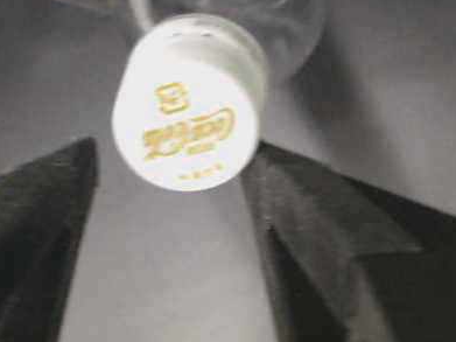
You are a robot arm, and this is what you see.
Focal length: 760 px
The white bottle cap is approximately 1.2 inches in width.
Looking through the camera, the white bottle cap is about 6.1 inches away.
